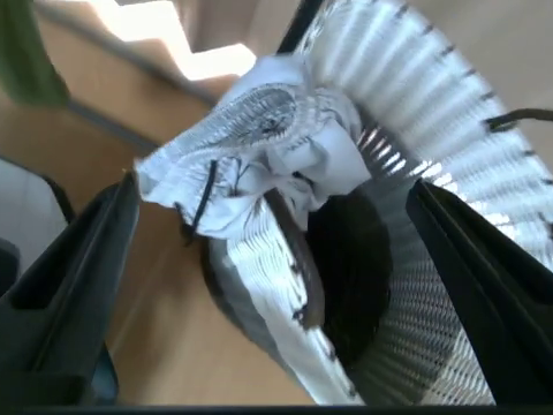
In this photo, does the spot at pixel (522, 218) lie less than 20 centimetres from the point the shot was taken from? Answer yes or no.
no

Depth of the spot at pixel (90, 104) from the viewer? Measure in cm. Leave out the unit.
71.9

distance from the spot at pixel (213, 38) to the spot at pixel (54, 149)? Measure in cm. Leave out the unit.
40.0

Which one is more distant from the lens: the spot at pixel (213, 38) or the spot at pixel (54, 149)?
spot at pixel (213, 38)

